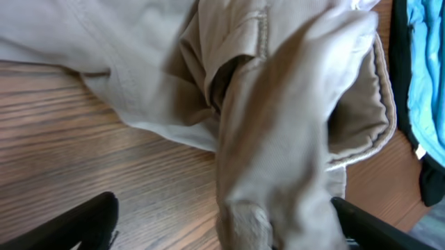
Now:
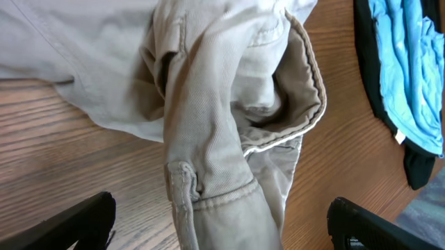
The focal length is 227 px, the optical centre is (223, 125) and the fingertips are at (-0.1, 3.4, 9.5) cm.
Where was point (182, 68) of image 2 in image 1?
[259, 79]
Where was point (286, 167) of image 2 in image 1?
[334, 190]
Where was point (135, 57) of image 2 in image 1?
[169, 47]
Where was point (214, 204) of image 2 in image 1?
out of view
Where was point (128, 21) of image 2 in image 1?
[172, 6]
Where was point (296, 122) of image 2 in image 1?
[351, 142]
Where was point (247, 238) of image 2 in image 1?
out of view
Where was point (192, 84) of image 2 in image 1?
[286, 108]
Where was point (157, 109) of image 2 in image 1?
[196, 112]
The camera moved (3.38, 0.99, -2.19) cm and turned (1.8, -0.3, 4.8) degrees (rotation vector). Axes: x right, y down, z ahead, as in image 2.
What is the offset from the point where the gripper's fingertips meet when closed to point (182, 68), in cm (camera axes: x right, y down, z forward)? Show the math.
Match in image 1: (259, 79)
Lens distortion: small
With the camera's turn undone = (259, 79) rotated by (-1.8, 0.3, -4.8) degrees = (256, 83)
Disparity in x = 256 − 182 = 74 px
Pixels from centre = 256 − 223 = 33 px
Depth = (focal length × move right − pixels from centre × move ahead) ÷ disparity = (227 × 3.38 − 33 × (-2.19)) ÷ 74 = (767.26 − (-72.27)) ÷ 74 = 839.53 ÷ 74 = 11.3 cm
Right of the camera = (x − centre x) × depth ÷ focal length = (182 − 223) × 11.3 ÷ 227 = -2.0 cm
Down from the camera = (y − centre y) × depth ÷ focal length = (68 − 125) × 11.3 ÷ 227 = -2.8 cm
Offset = (right, down, depth) − fingertips = (-2.0, -2.8, 11.3) − (-0.1, 3.4, 9.5) = (-1.9, -6.2, 1.8) cm
Between the fingers? no
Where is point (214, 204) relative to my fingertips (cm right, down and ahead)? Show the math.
Match in image 1: out of view, so can't triangulate
Estimated depth ≈ 9.6 cm
Right of the camera = (x − centre x) × depth ÷ focal length = (214 − 223) × 9.6 ÷ 227 = -0.4 cm
Down from the camera = (y − centre y) × depth ÷ focal length = (204 − 125) × 9.6 ÷ 227 = 3.3 cm
Offset = (right, down, depth) − fingertips = (-0.4, 3.3, 9.6) − (-0.1, 3.4, 9.5) = (-0.3, -0.1, 0.1) cm
Between the fingers? yes
